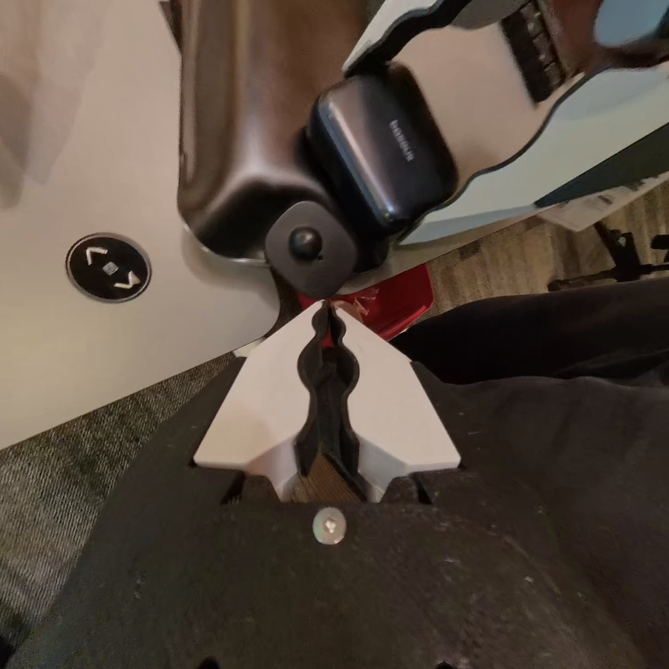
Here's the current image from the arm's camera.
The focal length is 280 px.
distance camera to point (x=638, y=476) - 148 millimetres
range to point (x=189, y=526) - 50 millimetres
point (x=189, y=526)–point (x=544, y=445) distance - 215 millimetres
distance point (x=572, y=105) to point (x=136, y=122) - 190 millimetres
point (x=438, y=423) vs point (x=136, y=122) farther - point (x=136, y=122)
